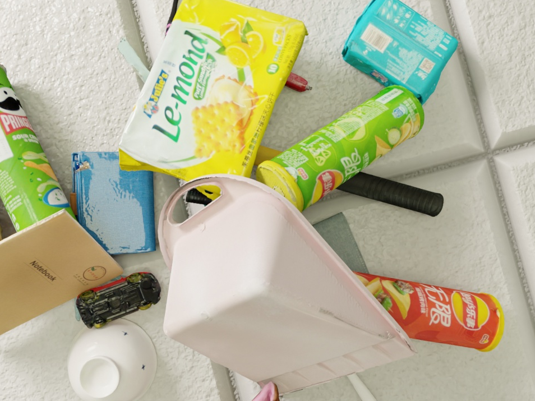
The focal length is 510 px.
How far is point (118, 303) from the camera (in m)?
0.645
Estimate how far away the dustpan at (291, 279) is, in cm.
58.6
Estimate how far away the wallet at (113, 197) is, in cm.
66.0
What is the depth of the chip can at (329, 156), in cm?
60.4
